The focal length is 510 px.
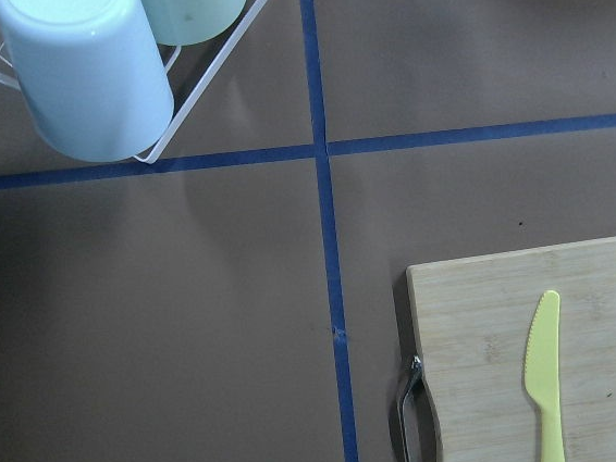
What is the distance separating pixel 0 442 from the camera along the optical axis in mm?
371

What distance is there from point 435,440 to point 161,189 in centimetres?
26.8

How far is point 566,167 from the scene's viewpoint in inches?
14.06

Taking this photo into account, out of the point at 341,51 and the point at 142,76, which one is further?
the point at 341,51

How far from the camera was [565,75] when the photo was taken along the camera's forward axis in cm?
35.7

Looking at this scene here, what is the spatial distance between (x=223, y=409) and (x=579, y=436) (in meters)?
0.25

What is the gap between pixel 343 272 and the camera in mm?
364

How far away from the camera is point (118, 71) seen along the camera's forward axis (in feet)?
0.76

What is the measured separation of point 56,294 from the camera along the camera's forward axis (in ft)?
1.22

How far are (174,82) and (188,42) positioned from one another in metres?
0.10

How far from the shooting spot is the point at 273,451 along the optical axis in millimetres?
366

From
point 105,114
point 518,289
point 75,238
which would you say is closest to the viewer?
point 105,114

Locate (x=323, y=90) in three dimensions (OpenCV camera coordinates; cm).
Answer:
(1.1, -10.1, 36.4)

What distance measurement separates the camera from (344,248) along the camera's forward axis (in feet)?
1.19

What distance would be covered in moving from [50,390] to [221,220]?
0.18 meters

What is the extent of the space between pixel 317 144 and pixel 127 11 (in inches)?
6.69

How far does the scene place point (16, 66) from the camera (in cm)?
23.0

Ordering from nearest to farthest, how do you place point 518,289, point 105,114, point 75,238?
1. point 105,114
2. point 518,289
3. point 75,238

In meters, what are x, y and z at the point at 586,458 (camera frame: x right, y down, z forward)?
(0.193, 0.158, 0.344)

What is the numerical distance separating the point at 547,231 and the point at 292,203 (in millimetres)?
184

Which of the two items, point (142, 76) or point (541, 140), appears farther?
point (541, 140)

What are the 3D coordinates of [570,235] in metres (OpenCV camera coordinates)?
(0.187, 0.003, 0.357)

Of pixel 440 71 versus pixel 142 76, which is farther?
pixel 440 71
